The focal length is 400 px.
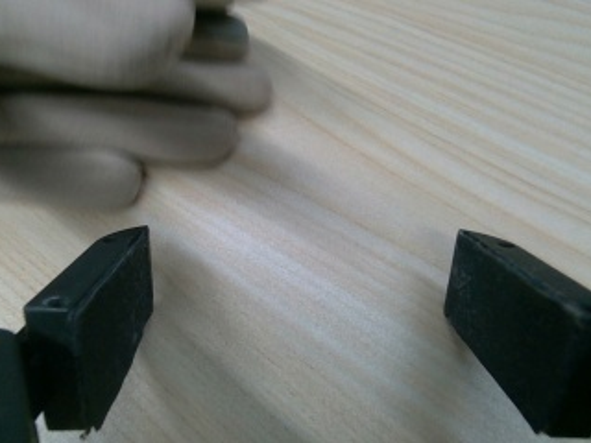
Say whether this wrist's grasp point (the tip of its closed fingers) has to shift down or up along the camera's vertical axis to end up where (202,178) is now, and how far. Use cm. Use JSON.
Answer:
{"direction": "up", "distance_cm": 2.0}

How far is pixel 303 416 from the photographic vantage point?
96 mm

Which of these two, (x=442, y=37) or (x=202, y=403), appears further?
(x=442, y=37)

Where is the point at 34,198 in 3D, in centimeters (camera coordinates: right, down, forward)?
(-7.9, -0.7, 11.5)

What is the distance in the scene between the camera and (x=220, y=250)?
114 millimetres

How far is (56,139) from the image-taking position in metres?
0.10

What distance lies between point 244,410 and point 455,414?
0.05 m

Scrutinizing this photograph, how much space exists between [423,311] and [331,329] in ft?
0.08

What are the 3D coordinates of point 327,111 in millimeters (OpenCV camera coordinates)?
(11, -38, 142)

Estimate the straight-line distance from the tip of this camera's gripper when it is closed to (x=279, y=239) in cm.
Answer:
0.6

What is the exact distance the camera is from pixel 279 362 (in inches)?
3.97

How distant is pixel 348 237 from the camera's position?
4.70 inches

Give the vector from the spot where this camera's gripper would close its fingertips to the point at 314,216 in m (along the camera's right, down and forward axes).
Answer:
(0.007, -0.008, 0.009)

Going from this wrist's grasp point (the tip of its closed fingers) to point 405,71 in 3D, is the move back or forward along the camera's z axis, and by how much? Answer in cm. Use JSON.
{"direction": "forward", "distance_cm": 4.1}

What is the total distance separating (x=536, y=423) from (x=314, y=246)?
64mm

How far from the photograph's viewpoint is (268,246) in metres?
0.12

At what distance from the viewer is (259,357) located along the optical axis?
101 mm

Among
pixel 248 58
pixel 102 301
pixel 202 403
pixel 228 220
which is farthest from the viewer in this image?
pixel 248 58

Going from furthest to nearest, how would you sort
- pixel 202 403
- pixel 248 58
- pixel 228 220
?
pixel 248 58, pixel 228 220, pixel 202 403

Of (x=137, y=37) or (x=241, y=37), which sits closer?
(x=137, y=37)

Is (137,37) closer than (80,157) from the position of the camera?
Yes

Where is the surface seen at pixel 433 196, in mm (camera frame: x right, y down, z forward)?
(42, -8, 128)

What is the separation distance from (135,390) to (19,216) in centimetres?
6.4

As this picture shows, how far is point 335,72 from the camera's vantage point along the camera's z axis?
0.497 ft

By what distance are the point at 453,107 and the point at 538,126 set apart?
0.03 m

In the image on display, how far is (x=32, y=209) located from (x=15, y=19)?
0.195 ft

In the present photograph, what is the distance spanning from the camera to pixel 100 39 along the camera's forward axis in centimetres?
7.8
